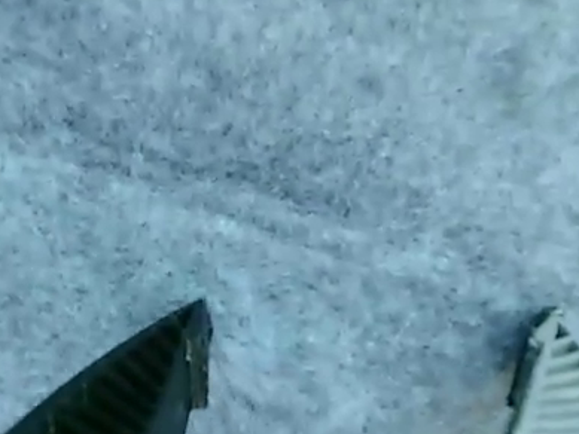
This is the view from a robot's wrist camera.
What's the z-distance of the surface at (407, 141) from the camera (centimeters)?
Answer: approximately 13.1 cm
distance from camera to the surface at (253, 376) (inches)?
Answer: approximately 5.5 in
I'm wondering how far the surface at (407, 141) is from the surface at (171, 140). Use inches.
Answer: approximately 1.8 in
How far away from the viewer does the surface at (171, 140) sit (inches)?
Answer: approximately 5.1 in
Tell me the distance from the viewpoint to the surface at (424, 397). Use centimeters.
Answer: approximately 14.2 cm
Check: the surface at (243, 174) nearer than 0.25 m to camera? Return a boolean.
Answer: true
